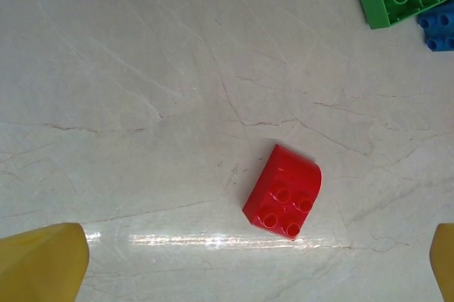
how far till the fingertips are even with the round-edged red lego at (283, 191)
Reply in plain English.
Approximately 90 mm.
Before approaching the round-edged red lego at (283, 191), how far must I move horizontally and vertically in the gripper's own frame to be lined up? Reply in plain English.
It's 15 mm to the right and 55 mm down in the gripper's frame.
